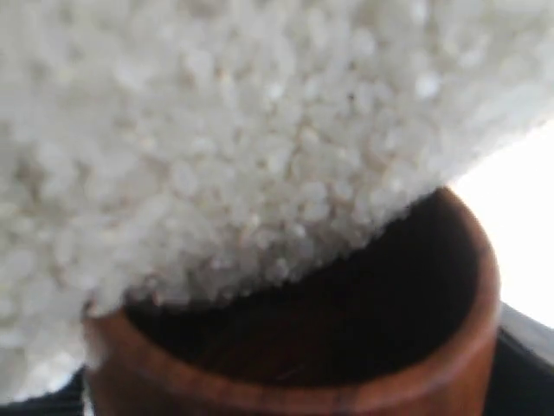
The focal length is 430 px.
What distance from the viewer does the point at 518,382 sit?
7.6 centimetres

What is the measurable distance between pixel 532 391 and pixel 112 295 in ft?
0.239

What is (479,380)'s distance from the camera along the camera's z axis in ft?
0.229

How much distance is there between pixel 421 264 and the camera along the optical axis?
0.100 metres

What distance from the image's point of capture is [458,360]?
63 mm

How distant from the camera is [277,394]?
5.6 cm

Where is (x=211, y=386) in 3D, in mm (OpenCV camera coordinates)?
(-9, 26, 57)

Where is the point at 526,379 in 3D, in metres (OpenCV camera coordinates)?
(0.043, 0.032, 0.074)

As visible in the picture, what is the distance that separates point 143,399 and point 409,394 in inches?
1.49

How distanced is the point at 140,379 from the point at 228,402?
0.048ft

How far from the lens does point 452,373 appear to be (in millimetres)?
62

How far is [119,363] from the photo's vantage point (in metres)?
0.064

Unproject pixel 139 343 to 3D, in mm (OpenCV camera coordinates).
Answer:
(-20, 23, 64)

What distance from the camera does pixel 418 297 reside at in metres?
0.103

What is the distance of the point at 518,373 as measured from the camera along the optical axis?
0.248ft
